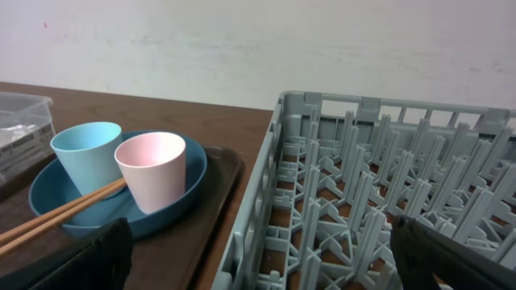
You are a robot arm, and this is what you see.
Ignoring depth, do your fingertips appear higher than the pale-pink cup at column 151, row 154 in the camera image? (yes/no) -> no
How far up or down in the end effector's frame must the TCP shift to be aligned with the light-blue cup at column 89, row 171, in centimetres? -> down: 8.3 centimetres
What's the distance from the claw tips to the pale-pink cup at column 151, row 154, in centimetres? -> 26.5 centimetres
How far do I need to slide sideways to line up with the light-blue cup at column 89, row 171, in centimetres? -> left: 19.4 centimetres
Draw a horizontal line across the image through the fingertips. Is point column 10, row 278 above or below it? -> below
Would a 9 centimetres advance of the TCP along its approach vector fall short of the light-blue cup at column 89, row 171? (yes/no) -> yes
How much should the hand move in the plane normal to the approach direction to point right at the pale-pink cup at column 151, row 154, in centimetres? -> left: 13.1 centimetres and down: 7.5 centimetres
